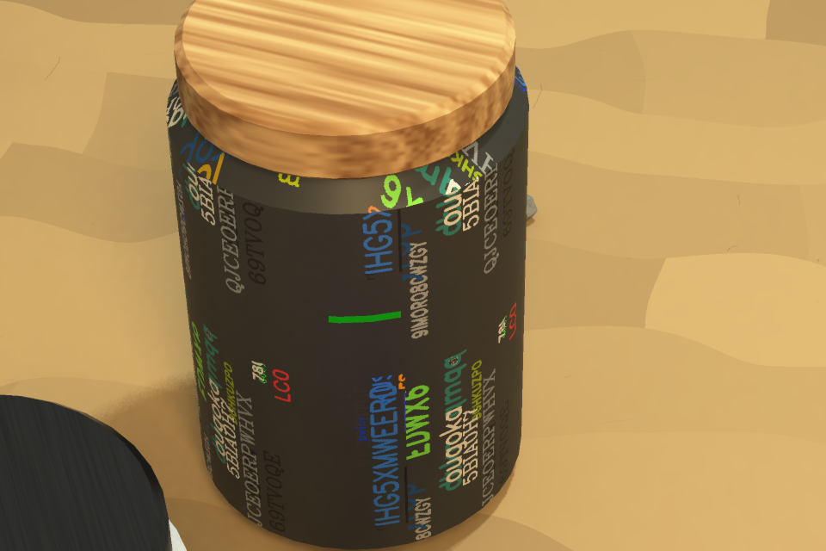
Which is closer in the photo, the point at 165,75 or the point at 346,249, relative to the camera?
the point at 346,249

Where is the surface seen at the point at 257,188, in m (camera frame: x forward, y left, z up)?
(0.454, 0.033, 0.018)

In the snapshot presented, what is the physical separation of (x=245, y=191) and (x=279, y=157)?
13 millimetres

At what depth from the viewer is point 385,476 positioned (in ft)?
1.645

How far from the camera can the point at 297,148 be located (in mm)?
445

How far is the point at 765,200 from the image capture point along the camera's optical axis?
0.628 m

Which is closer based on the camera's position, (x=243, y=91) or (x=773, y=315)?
(x=243, y=91)

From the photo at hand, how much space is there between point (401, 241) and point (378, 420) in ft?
0.170

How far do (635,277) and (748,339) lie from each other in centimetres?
3.9

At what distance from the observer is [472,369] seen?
49.4 cm

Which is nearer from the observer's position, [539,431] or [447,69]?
[447,69]

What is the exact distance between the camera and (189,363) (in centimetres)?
57.7

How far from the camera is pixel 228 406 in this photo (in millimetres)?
504

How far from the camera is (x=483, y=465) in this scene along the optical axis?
1.698 ft

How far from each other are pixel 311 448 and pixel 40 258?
150 mm

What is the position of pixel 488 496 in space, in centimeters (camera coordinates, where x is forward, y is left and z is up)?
(52.6, -1.8, -5.4)

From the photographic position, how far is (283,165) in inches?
17.67
